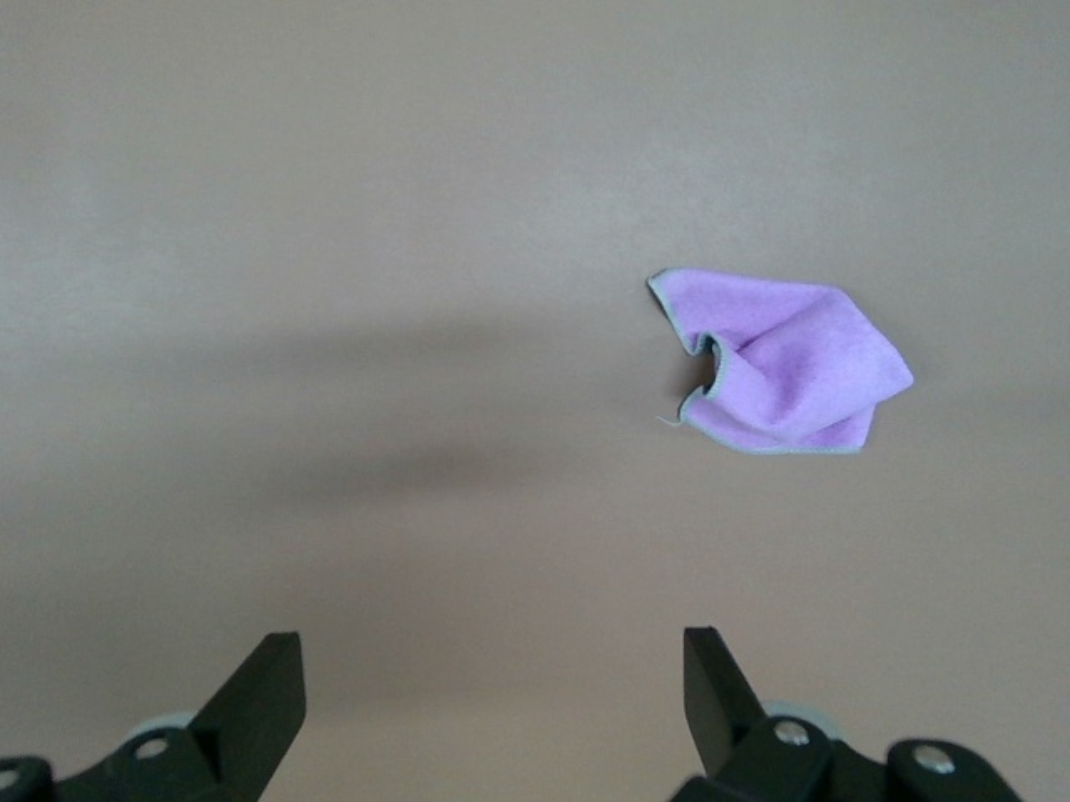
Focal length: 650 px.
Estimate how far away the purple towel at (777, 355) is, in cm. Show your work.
Actual size ≈ 13.2 cm
Edge pixels: (764, 454), (787, 283)
Size in the image = sqrt((787 - 764)^2 + (454 - 283)^2) = 173 px
Distance from the camera = focal length * actual size / size in the image = 650 * 13.2 / 173 = 49.6 cm
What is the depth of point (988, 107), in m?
0.462
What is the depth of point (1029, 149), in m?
0.467
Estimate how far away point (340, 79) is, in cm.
46.3
